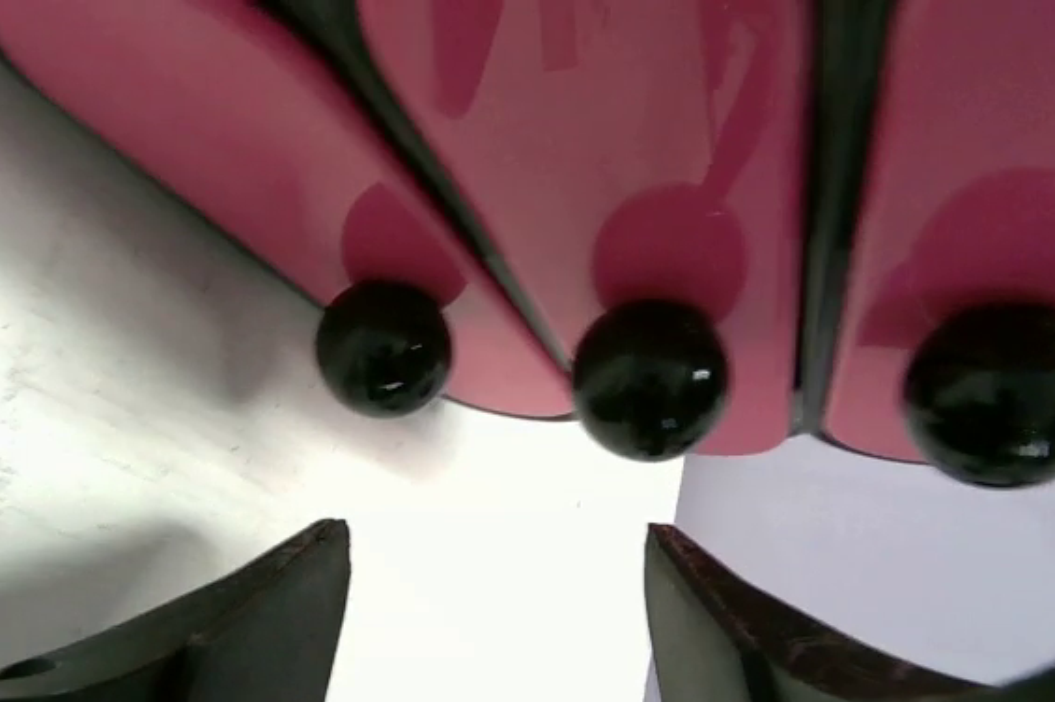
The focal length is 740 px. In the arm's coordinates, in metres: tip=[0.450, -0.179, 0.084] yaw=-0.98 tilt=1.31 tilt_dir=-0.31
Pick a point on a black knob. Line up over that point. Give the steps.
Black knob: pixel (652, 372)
Going straight down, the gripper lands at: (229, 505)
Error right in the picture ≈ -0.006 m (measured in the arm's xy plane; from this camera angle, the point appears right of the landing spot)
Error up in the picture ≈ 0.036 m
Picture right, in the arm's axes = (cos(yaw), sin(yaw)) = (cos(-0.98), sin(-0.98)) = (0.557, -0.830)
Picture up, in the arm's axes = (-sin(yaw), cos(yaw)) = (0.830, 0.557)
Move = error right × picture right + error up × picture up = -0.006 × (0.557, -0.830) + 0.036 × (0.830, 0.557) = (0.027, 0.025) m
New position = tip + move = (0.450, -0.179) + (0.027, 0.025) = (0.477, -0.154) m
Length of the move = √(0.027² + 0.025²) = 0.037 m
Lined up before moving (within 0.02 m)? 0.037 ≥ 0.02, so no
